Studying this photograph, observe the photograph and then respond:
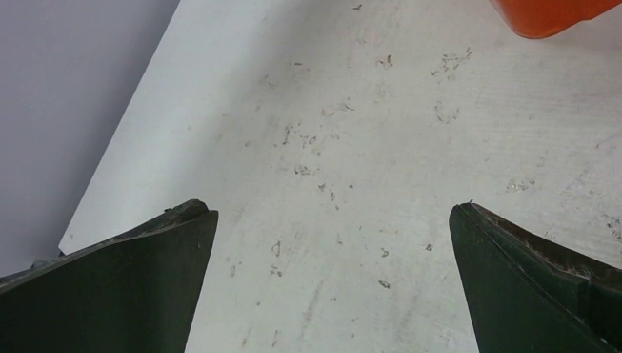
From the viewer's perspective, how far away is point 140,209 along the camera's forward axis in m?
0.585

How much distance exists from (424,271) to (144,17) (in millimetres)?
709

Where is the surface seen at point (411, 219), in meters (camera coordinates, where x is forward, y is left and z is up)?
(0.319, -0.079, -0.034)

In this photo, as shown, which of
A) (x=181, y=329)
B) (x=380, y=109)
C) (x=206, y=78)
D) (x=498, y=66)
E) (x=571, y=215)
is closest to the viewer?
(x=181, y=329)

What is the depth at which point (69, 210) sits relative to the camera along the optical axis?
744mm

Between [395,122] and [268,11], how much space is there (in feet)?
0.972

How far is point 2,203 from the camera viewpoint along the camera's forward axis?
67.7 centimetres

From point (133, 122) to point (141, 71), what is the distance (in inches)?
5.52

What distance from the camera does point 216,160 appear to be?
511 millimetres

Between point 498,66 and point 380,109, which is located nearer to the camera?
point 498,66

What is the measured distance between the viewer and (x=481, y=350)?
0.122 meters

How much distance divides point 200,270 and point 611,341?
116 millimetres

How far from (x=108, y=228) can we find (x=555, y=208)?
0.584m

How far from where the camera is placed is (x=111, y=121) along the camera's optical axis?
764 millimetres

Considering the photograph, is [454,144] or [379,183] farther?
[379,183]

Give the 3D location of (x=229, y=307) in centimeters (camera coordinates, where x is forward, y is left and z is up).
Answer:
(41.1, 7.8, -12.6)

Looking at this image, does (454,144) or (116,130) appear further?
(116,130)

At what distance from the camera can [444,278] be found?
11.29 inches

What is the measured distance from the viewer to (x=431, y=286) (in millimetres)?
291

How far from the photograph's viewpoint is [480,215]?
0.402 ft

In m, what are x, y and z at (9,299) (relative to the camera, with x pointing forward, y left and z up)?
(0.066, 0.045, -0.018)

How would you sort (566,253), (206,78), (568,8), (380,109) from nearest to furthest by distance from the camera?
(566,253), (568,8), (380,109), (206,78)

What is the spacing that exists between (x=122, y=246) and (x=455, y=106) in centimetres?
28.9
